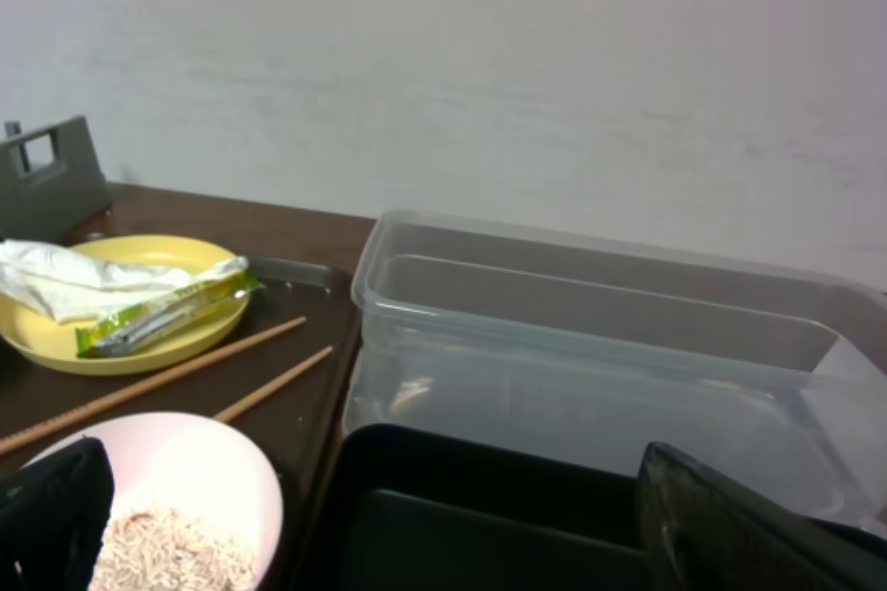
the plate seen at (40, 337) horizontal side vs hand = left
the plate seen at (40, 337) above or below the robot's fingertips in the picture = above
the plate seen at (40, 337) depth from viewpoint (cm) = 37.6
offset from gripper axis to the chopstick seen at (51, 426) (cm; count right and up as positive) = -18.2, -12.5
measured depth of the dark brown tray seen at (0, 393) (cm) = 32.8
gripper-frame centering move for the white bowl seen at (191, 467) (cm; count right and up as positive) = -8.6, -11.4
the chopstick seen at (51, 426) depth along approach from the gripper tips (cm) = 17.2
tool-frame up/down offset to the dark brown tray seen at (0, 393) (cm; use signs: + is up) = -12.1
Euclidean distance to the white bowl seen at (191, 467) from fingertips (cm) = 19.2
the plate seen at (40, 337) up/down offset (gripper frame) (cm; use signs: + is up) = -11.4
